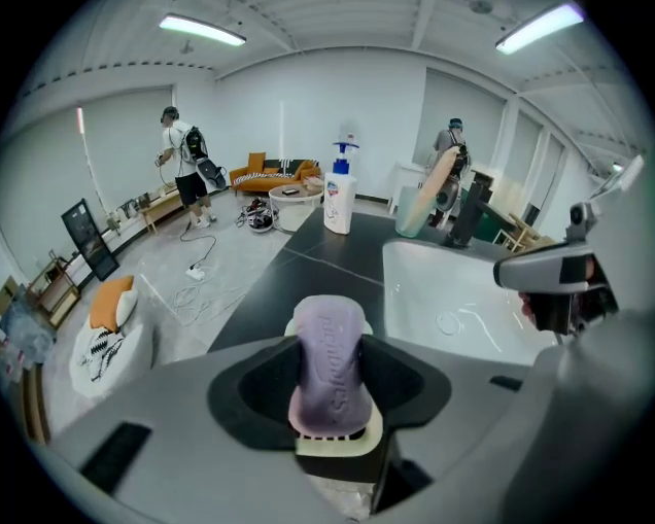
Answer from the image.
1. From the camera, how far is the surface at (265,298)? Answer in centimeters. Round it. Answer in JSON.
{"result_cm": 18}
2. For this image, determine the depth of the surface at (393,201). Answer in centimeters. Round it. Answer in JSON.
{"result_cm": 218}
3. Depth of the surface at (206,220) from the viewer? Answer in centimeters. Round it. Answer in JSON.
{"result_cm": 175}
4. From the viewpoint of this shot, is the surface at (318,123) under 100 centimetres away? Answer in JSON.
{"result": false}
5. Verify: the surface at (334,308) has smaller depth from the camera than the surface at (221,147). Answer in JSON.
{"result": true}
